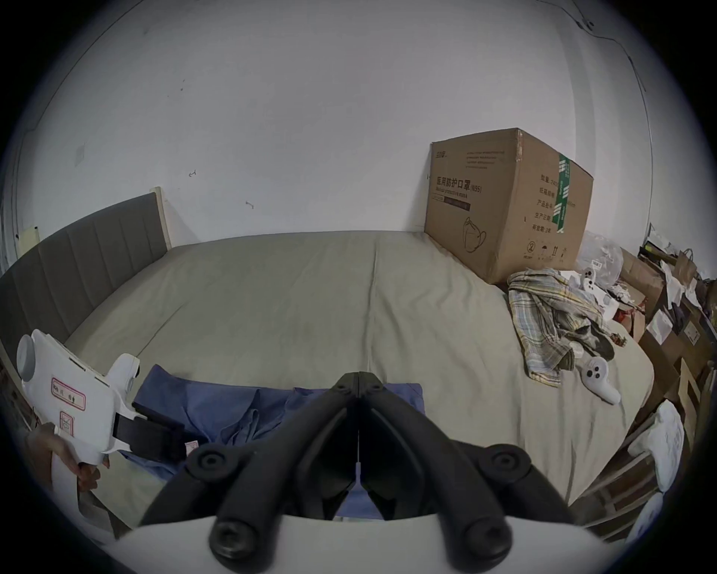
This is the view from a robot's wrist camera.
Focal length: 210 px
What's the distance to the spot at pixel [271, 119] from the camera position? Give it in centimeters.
about 74.0 centimeters
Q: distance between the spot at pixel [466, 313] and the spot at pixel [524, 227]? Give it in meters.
about 0.364 meters
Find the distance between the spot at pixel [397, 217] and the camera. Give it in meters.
about 1.068 meters
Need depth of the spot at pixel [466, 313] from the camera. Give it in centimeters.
about 45.5 centimeters
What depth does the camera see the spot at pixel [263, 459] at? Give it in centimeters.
about 4.4 centimeters
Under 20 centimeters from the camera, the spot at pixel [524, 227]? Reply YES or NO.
NO
